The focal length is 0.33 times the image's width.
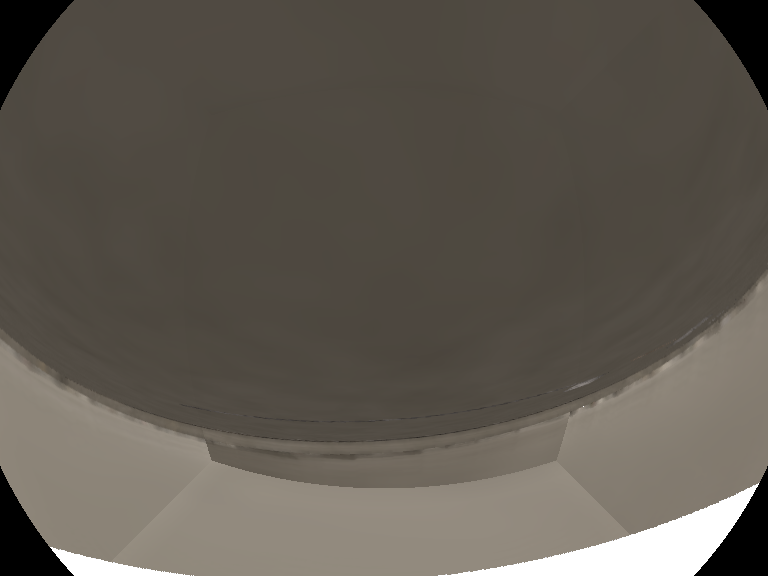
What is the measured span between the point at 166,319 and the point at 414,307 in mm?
329

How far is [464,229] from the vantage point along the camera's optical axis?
7.20 inches

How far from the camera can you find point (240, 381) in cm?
46.9

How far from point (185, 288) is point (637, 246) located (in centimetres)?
52.7

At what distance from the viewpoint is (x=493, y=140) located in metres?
0.125

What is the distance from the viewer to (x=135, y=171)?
0.104 m

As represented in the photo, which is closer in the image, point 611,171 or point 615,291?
point 611,171

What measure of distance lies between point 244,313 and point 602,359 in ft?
3.684

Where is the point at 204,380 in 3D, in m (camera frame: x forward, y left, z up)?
(0.481, 0.433, -0.223)

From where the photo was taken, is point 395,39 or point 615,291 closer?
point 395,39

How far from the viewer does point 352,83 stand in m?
0.097

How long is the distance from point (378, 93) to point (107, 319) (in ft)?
1.709

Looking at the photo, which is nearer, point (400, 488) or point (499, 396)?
point (400, 488)

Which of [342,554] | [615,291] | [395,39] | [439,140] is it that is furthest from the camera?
[615,291]

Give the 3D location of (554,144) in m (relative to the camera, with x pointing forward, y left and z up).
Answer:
(0.122, -0.112, 0.094)

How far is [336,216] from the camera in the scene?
0.166 metres

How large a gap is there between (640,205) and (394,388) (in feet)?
1.774

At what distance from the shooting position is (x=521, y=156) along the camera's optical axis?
0.132m

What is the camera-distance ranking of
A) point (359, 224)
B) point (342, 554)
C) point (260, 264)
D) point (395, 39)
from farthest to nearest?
point (260, 264)
point (359, 224)
point (395, 39)
point (342, 554)

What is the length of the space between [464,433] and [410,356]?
279.2 centimetres

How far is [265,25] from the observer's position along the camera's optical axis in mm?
64

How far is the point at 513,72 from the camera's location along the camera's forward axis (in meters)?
0.089

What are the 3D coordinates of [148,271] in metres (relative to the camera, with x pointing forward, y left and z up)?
(0.183, 0.243, 0.017)
